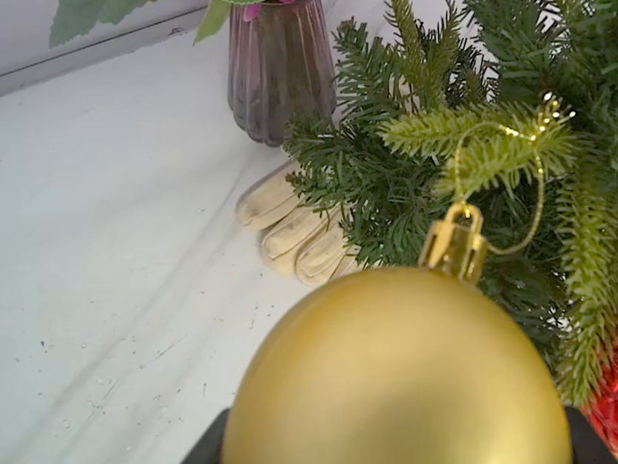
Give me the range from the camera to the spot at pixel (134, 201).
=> 491 mm
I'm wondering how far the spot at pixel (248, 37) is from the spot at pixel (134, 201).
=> 190 mm
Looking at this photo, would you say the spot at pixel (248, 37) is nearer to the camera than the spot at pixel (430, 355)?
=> no
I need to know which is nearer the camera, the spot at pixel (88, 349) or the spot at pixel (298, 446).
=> the spot at pixel (298, 446)
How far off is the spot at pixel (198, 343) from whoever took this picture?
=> 460 mm
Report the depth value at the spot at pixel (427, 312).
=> 75 mm
